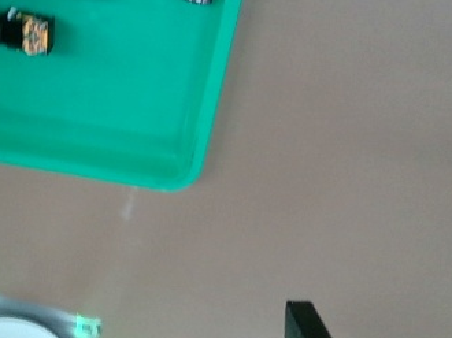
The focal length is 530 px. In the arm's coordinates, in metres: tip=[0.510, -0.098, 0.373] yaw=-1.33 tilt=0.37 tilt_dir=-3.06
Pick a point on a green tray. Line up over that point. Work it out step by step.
Green tray: at (115, 107)
Spot straight below the gripper: (175, 2)
Error right in the picture ≈ -0.063 m
Error up in the picture ≈ -0.110 m
Picture right, in the arm's axes = (cos(yaw), sin(yaw)) = (cos(-1.33), sin(-1.33)) = (0.238, -0.971)
Picture up, in the arm's axes = (-sin(yaw), cos(yaw)) = (0.971, 0.238)
Move = error right × picture right + error up × picture up = -0.063 × (0.238, -0.971) + (-0.110) × (0.971, 0.238) = (-0.122, 0.035) m
Goal = tip + move = (0.510, -0.098) + (-0.122, 0.035) = (0.388, -0.063) m
Distance to move = √((-0.122)² + 0.035²) = 0.127 m
Lined up before the move (within 0.02 m)? 0.127 ≥ 0.02, so no
